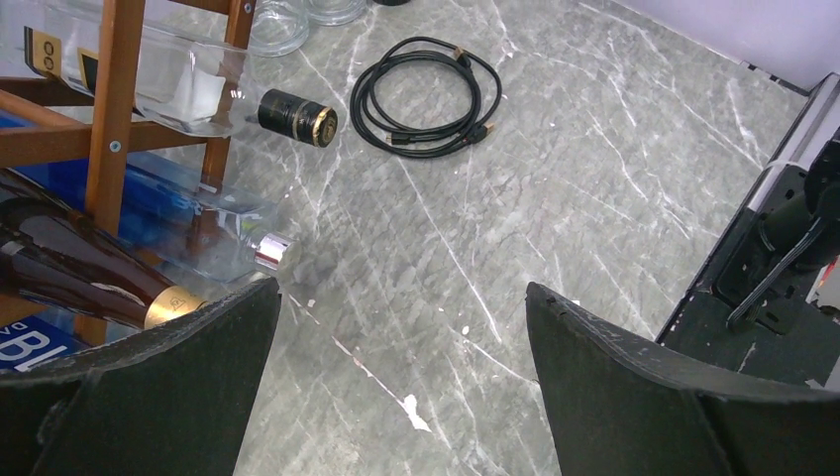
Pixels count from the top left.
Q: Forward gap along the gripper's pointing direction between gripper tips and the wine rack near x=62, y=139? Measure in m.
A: 0.125 m
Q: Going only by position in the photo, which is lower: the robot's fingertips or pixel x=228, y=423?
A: pixel x=228, y=423
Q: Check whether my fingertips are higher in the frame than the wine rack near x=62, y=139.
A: no
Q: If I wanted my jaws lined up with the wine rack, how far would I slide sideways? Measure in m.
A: 0.209 m to the left
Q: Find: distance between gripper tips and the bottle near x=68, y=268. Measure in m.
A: 0.213 m
